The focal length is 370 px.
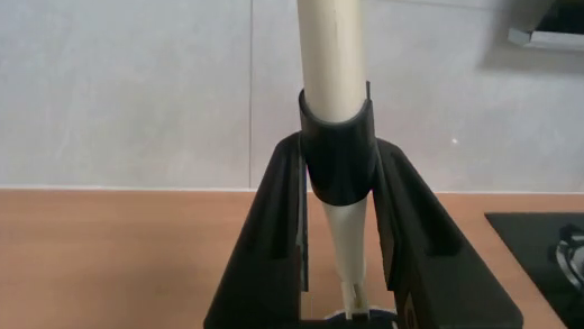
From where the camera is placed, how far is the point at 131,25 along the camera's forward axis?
618 mm

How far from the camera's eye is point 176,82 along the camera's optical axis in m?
0.682

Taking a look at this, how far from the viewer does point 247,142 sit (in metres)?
0.768

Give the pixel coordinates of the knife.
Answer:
(330,26)

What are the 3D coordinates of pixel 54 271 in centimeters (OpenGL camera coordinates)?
(-36.6, -16.5, -57.1)

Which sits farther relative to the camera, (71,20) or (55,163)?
(55,163)

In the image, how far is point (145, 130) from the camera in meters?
0.733

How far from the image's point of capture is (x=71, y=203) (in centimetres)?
70.0

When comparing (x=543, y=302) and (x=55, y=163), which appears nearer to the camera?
(x=543, y=302)

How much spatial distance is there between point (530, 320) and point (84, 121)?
876mm

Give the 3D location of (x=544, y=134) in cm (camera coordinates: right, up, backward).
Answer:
(60.4, 7.3, -83.2)

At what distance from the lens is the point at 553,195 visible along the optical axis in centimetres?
91.4

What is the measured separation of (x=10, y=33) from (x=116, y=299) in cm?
46.6

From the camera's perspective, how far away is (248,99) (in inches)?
28.07

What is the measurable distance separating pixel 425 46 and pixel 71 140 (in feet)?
2.343

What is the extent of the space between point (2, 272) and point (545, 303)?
0.896 metres

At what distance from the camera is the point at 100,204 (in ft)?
2.323
